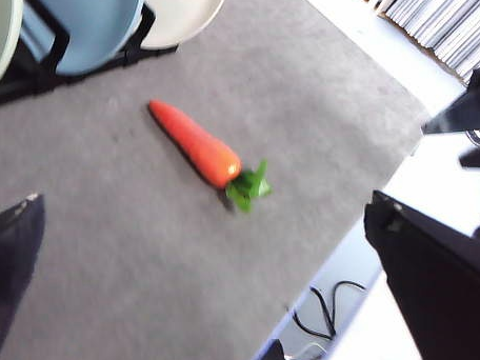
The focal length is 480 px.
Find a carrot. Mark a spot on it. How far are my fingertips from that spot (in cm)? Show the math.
Where the fingertips would meet: at (207, 209), depth ≈ 13.3 cm
Carrot: at (213, 158), depth ≈ 54.0 cm
Forward = object depth - fingertip depth = 54.0 - 13.3 = 40.7 cm
Right of the fingertips ≈ 0.6 cm
Down from the fingertips ≈ 2.5 cm
Total distance = sqrt(forward^2 + right^2 + down^2) = sqrt(40.7^2 + 0.6^2 + 2.5^2) = 40.8 cm
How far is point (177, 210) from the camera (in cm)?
51.3
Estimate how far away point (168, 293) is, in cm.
44.3
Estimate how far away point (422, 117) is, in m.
0.918
